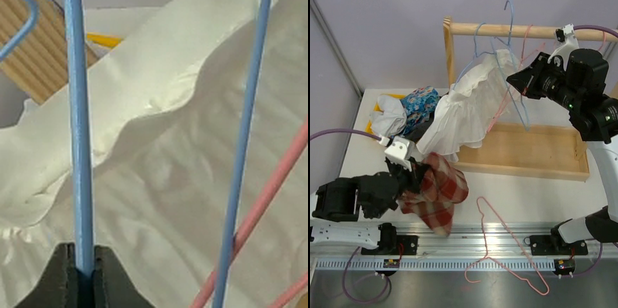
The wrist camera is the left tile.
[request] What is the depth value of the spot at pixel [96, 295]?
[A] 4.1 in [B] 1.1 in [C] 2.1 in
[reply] A
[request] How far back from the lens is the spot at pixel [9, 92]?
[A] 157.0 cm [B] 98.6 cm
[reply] B
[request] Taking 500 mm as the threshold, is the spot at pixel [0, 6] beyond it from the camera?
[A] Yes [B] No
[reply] B
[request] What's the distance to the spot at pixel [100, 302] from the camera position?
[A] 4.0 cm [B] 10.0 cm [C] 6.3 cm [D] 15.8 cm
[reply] B
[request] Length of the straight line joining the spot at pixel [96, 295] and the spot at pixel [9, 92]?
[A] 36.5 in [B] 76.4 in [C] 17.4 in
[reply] A
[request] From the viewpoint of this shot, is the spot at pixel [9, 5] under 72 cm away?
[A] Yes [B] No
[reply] A
